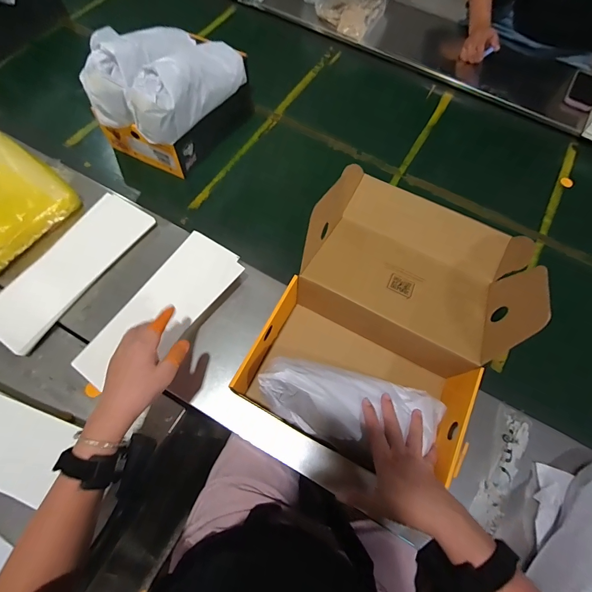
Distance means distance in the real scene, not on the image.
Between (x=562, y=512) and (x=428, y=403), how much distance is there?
0.255 meters

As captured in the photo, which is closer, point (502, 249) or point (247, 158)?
point (502, 249)

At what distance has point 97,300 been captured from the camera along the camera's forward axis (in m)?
0.645

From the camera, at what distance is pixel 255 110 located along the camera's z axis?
90.4 cm

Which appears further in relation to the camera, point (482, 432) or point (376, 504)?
point (482, 432)

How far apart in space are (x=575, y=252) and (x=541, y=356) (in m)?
0.267

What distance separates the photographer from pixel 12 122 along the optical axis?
3.122ft

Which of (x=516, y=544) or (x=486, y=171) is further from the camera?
(x=486, y=171)

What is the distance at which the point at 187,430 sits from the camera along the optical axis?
1224 millimetres

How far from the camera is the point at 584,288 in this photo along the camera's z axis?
0.865 m

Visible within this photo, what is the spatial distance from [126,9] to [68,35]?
8.20 inches

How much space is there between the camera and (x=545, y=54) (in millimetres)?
1058

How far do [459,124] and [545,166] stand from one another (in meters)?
0.304

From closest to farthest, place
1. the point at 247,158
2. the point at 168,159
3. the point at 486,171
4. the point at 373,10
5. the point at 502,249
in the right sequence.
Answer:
the point at 502,249 < the point at 168,159 < the point at 247,158 < the point at 373,10 < the point at 486,171

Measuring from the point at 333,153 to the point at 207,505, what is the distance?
795 mm

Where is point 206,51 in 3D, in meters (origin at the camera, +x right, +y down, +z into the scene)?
(-0.182, -0.494, 0.700)

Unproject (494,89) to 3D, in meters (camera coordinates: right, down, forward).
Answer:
(0.662, -0.691, 1.157)

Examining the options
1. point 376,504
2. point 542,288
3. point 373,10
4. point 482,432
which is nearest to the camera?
point 376,504

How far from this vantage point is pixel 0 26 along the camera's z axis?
892 millimetres

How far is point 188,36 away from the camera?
0.747m

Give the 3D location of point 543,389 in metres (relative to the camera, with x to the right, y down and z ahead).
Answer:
(0.602, 0.228, 0.840)

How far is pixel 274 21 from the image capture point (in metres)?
1.100

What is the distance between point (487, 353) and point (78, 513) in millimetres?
563
